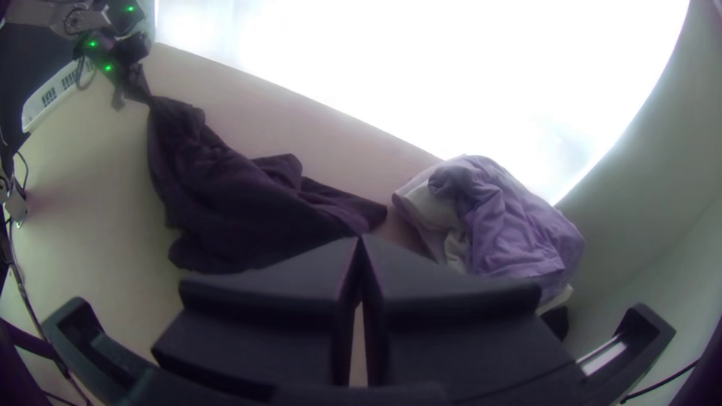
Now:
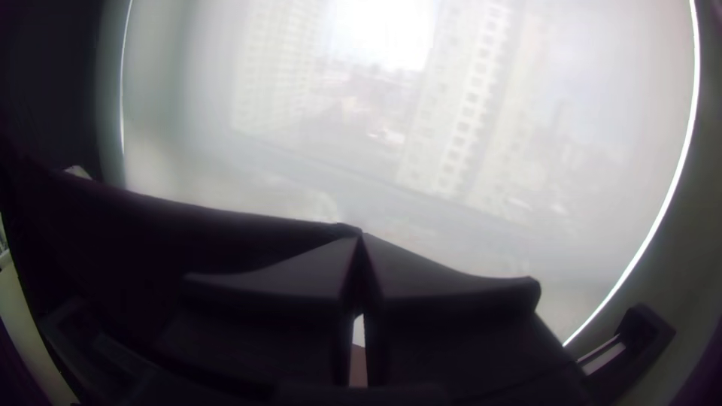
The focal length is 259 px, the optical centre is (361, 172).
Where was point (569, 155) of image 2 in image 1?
[545, 16]
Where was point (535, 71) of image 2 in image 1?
out of view
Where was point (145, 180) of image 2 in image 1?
[180, 37]
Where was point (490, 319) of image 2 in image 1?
on the gripper
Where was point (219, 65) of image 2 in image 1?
out of view
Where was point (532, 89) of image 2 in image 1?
out of view
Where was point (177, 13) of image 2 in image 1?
out of view
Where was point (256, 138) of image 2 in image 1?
out of view
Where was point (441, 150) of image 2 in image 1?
out of view
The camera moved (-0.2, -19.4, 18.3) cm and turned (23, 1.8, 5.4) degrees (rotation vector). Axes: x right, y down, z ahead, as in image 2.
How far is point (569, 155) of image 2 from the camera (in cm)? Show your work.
In image 1: (545, 16)
Lens distortion: too large to triangulate
Estimated depth ≈ 39.8 cm
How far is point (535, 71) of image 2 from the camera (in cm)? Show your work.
In image 1: out of view, so can't triangulate
Estimated depth ≈ 37.9 cm
